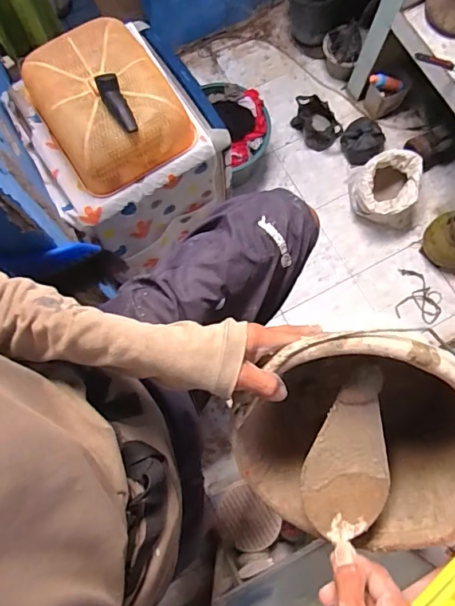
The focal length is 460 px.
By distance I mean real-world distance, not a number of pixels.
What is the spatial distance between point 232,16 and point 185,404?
2.554m

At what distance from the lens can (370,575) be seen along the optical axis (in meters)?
0.384

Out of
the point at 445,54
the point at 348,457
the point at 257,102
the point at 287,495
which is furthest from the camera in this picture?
the point at 257,102

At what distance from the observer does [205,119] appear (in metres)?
1.288

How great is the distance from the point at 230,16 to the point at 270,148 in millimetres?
731

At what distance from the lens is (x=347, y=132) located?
2.420 meters

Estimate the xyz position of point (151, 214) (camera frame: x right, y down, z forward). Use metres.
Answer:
(-0.218, -0.254, 1.321)

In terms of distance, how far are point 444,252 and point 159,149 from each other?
1639mm

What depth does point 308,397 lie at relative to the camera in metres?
0.569

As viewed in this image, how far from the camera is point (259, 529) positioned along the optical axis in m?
1.272

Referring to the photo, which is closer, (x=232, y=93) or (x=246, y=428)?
(x=246, y=428)

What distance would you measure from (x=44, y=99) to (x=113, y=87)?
28.2cm

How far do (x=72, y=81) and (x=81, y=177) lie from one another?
254mm

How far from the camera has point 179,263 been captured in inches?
22.97

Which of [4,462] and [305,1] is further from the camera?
[305,1]

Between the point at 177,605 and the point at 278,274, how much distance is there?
1.832 meters

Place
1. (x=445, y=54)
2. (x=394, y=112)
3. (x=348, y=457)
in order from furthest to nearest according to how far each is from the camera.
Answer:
(x=394, y=112) > (x=445, y=54) > (x=348, y=457)

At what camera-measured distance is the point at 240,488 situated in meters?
1.332

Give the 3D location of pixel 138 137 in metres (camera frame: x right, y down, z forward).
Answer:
(-0.220, -0.410, 1.141)

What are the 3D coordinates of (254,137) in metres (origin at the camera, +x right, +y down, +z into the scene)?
(0.136, -0.827, 2.300)

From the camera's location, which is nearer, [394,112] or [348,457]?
[348,457]

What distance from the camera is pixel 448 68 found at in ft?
6.107

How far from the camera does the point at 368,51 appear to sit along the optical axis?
2.392 meters
